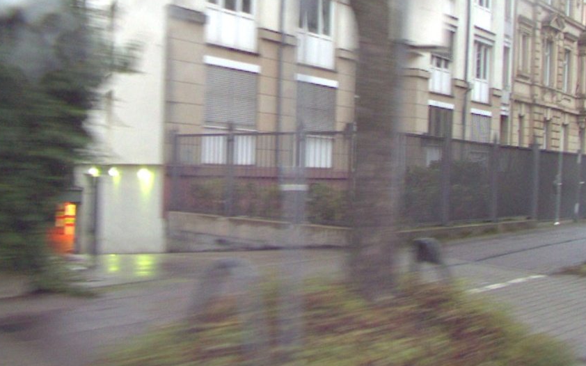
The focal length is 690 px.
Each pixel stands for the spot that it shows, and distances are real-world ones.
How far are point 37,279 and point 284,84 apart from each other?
45.1 feet

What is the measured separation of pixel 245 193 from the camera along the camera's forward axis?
1523cm

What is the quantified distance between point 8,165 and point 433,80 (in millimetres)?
22794

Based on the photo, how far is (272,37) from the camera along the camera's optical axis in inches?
751

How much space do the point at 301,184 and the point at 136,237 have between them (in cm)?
1596

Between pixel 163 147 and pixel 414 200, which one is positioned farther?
pixel 163 147

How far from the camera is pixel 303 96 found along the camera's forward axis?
13.7 ft

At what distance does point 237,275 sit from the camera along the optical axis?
8487mm

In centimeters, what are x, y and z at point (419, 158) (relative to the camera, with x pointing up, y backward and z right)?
(44, -1357, 233)

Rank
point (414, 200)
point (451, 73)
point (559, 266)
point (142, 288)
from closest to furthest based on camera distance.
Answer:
point (142, 288)
point (559, 266)
point (414, 200)
point (451, 73)

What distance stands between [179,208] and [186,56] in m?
3.53

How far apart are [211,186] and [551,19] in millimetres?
25668

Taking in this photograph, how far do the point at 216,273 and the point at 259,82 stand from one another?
1085cm

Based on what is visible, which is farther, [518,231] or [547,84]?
[547,84]

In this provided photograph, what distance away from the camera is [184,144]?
650 inches

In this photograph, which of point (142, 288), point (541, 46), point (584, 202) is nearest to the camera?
point (142, 288)

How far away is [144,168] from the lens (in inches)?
707

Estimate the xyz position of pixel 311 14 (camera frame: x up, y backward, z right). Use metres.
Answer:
(0.96, -4.16, 0.10)

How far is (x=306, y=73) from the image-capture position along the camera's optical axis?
4203mm

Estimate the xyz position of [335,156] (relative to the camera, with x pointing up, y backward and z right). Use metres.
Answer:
(0.77, -21.75, 1.26)

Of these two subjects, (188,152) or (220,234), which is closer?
(220,234)

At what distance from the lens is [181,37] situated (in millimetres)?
16368

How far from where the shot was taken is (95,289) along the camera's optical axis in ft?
23.0
